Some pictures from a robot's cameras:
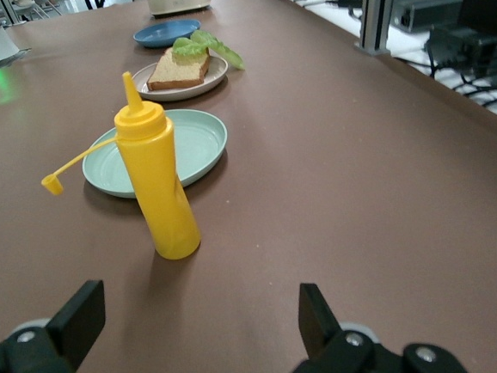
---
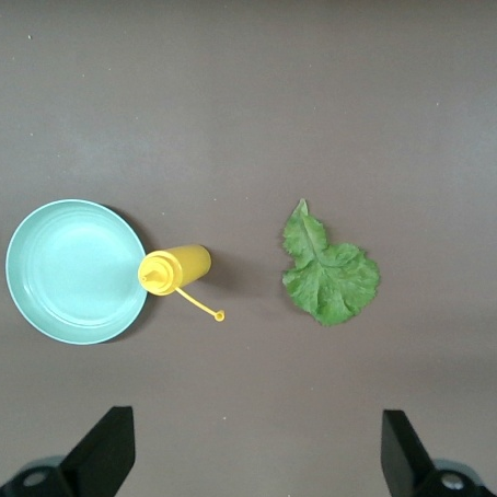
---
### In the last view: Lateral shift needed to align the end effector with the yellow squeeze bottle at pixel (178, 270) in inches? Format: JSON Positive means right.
{"right_in": -4.1}

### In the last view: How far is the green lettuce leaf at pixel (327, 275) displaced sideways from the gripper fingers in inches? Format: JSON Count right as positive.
{"right_in": 2.6}

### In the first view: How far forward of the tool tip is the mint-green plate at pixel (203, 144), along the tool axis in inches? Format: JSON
{"result_in": 12.4}

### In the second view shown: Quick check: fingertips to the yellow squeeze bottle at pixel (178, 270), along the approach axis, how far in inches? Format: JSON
{"result_in": 11.3}

